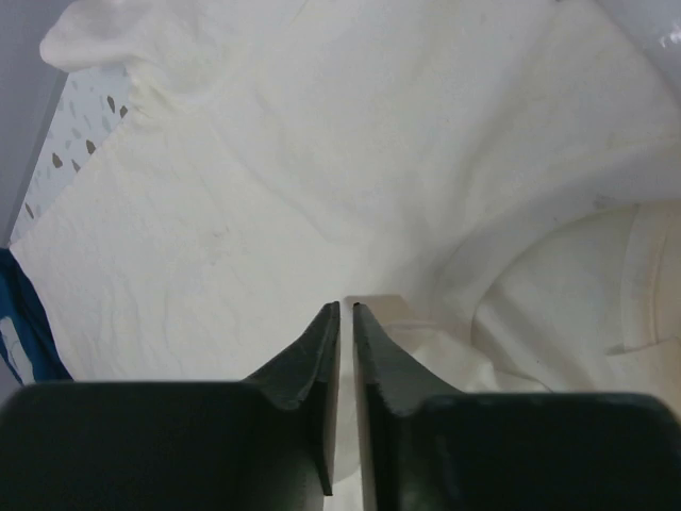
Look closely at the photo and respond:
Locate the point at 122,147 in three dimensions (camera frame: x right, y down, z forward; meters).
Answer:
(-0.175, -0.089, 0.322)

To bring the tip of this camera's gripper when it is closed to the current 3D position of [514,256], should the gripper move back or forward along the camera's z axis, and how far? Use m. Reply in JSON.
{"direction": "forward", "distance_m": 0.029}

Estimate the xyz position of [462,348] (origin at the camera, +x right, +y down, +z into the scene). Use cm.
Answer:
(5.4, 4.1, 19.9)

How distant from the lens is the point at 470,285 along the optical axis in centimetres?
19.4

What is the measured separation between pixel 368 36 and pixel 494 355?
0.156 m

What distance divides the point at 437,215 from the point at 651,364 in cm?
10.3

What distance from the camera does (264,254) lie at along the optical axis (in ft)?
0.877

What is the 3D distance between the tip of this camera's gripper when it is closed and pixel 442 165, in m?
0.081

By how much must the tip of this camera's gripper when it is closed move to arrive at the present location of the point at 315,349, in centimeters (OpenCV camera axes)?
(-0.6, 0.3, -5.1)

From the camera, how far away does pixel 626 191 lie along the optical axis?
148 millimetres

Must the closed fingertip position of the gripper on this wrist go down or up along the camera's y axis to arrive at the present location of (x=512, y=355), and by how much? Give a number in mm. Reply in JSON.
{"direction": "down", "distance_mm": 25}

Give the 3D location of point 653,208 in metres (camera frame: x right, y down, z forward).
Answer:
(0.107, -0.019, 0.145)

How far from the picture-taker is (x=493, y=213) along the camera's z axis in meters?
0.177

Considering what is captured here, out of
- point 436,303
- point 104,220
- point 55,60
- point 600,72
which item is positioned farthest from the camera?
point 104,220

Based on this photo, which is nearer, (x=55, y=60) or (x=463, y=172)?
(x=463, y=172)

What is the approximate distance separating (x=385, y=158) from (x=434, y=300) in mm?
73

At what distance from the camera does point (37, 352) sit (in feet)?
1.794

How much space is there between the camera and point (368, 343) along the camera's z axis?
0.336ft

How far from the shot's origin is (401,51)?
0.177 meters

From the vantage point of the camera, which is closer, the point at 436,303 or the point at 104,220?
the point at 436,303

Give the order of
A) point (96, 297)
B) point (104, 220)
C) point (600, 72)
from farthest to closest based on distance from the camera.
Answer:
point (96, 297) > point (104, 220) > point (600, 72)

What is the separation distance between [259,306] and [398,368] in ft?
0.700

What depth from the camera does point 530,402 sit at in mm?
33

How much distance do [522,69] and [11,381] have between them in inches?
35.41

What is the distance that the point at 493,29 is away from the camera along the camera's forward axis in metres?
0.155

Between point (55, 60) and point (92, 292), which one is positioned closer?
point (55, 60)

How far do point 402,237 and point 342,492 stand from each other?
8.18 inches
